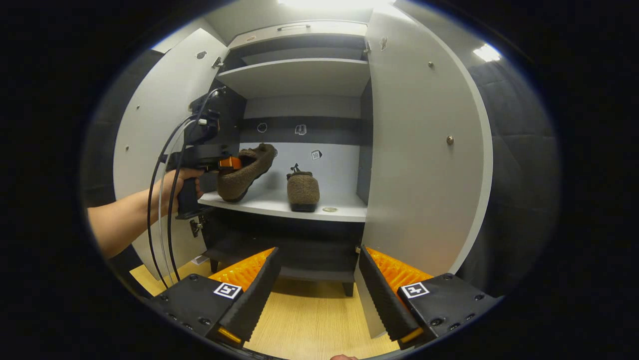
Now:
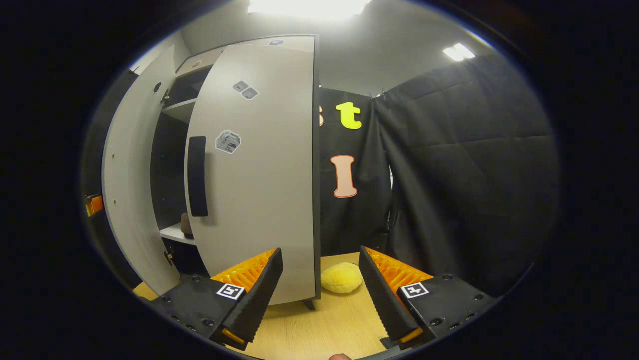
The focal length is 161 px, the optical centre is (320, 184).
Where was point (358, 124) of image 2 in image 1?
hidden
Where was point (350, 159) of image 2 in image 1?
hidden
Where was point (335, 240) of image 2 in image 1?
hidden
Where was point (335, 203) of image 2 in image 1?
hidden
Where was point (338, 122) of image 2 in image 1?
hidden
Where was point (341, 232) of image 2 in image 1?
hidden
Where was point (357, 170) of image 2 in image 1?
hidden
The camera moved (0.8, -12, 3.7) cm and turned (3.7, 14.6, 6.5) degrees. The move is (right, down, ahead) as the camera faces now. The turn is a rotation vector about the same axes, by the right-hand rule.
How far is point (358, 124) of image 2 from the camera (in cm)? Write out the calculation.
Match in image 1: hidden, so can't triangulate
Depth by eye ≈ 129.6 cm
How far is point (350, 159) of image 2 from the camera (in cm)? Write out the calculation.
Match in image 1: hidden, so can't triangulate
Depth by eye ≈ 122.3 cm
